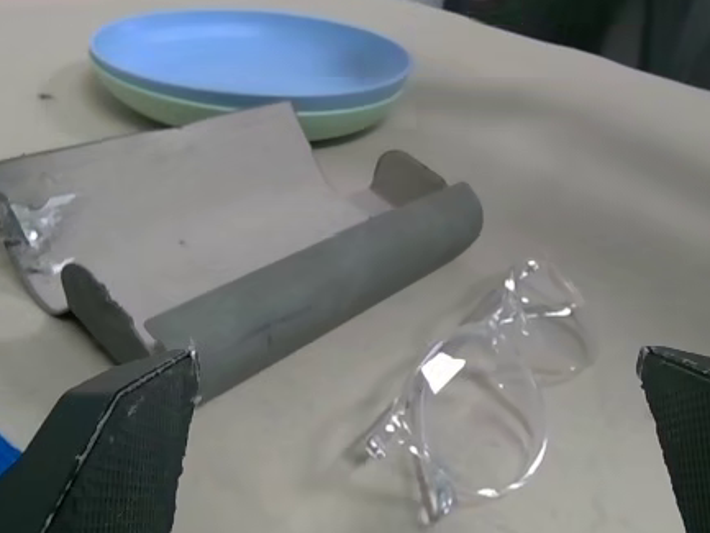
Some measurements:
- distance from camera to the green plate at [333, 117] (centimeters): 31.9
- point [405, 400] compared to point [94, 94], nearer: point [405, 400]
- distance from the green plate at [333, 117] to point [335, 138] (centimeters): 2.1
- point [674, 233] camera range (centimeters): 29.5
